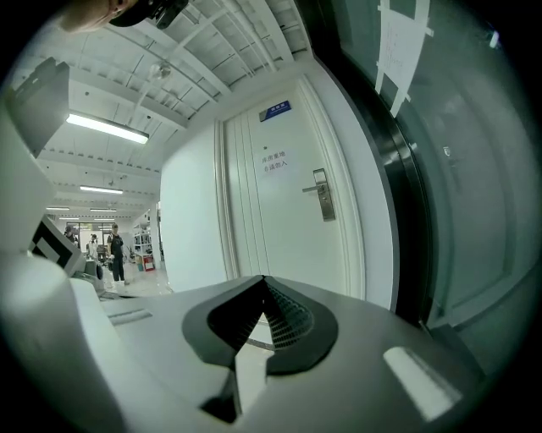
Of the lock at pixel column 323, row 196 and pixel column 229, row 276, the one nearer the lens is the lock at pixel column 323, row 196.
